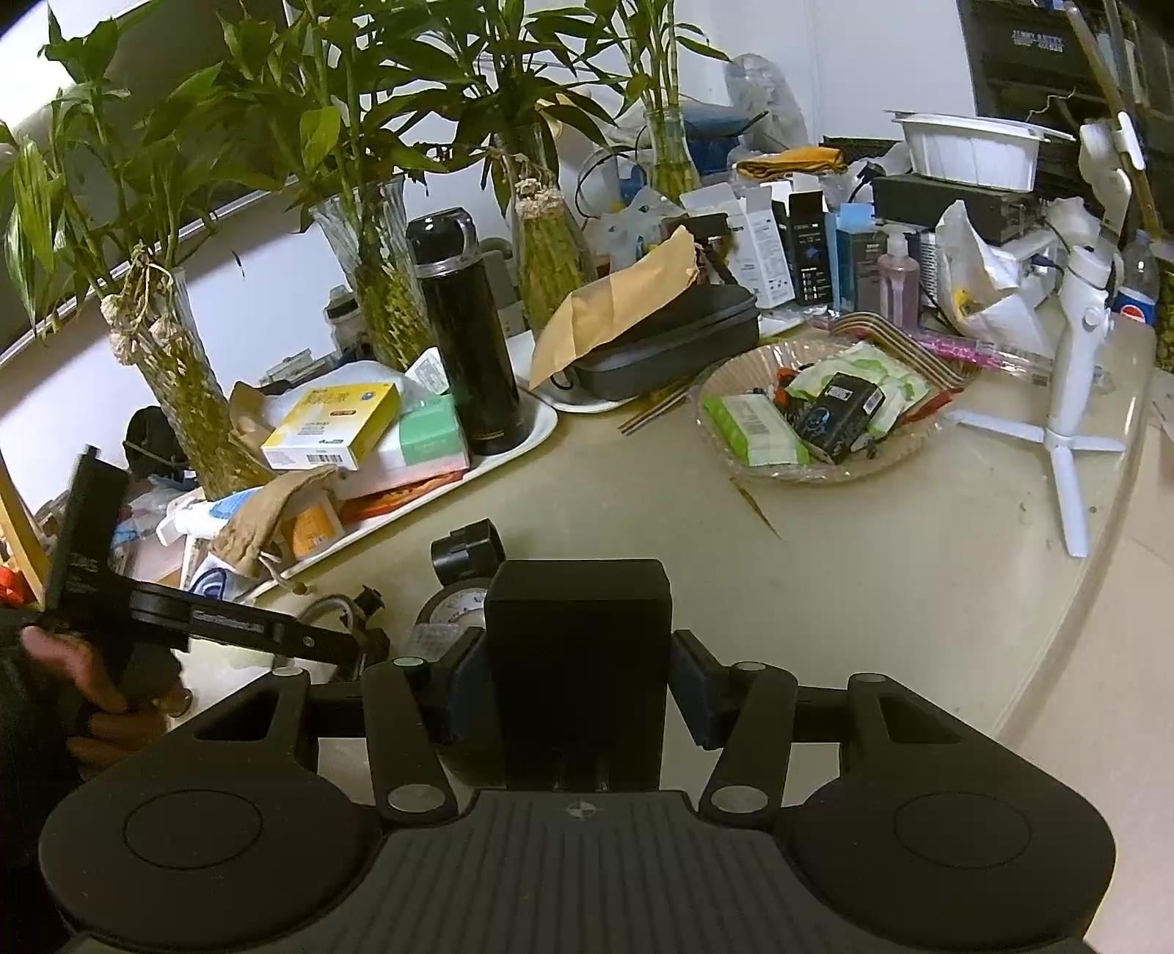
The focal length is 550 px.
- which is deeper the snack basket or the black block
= snack basket
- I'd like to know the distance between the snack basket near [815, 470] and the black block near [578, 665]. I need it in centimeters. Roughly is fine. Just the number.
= 33
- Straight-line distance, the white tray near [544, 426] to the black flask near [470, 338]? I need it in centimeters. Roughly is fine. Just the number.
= 12
